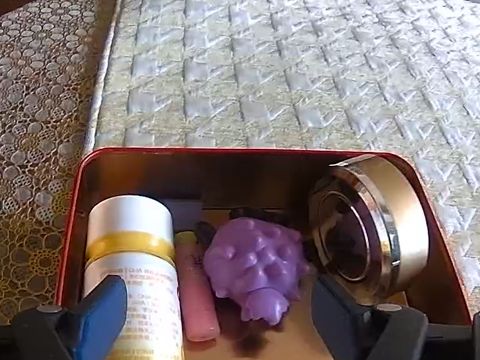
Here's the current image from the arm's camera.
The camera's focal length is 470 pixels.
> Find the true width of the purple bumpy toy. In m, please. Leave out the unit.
0.047
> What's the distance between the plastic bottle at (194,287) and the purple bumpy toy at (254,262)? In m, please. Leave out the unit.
0.037
